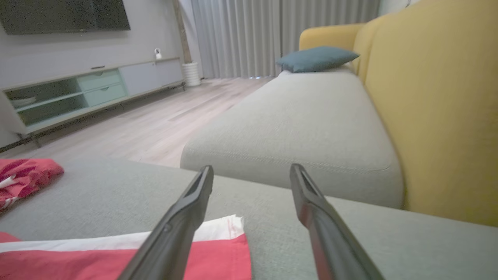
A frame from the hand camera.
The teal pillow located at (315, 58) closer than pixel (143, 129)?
Yes.

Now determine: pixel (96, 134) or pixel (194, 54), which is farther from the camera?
Pixel (194, 54) is deeper.

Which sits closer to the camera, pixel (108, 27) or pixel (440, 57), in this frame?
Pixel (440, 57) is the nearer one.

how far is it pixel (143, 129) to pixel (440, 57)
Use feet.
That's roughly 6 ft.

